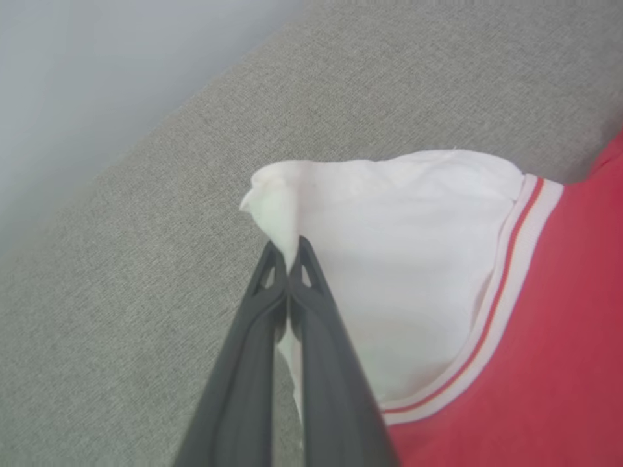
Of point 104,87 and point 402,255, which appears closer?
point 402,255

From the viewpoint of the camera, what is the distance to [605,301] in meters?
0.157

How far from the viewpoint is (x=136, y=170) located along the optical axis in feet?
0.717

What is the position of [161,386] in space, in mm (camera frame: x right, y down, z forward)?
(-79, 81, 165)

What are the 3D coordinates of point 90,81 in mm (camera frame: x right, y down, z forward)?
(-212, -146, 286)

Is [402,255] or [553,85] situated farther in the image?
[553,85]

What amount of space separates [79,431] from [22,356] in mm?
63

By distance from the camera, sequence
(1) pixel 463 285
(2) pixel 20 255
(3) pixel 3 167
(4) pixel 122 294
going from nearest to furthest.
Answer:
(1) pixel 463 285
(4) pixel 122 294
(2) pixel 20 255
(3) pixel 3 167

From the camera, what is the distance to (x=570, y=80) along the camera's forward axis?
191mm

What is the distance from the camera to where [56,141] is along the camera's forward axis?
30.9 centimetres

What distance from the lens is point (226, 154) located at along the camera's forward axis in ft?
0.685

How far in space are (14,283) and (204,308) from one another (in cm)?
14.5

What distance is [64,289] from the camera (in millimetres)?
193

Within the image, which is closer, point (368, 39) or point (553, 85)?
point (553, 85)

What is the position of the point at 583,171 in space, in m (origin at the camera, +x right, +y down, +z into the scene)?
(0.151, -0.034, 0.173)

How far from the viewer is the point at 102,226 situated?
0.206 meters

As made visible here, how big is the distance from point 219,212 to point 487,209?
15.1 cm

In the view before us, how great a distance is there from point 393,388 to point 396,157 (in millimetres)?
121

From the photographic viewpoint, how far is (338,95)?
21.0cm

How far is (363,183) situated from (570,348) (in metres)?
0.129

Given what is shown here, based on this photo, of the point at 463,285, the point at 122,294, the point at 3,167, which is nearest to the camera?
the point at 463,285

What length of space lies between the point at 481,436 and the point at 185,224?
191 millimetres

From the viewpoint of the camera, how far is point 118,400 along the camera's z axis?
0.542ft
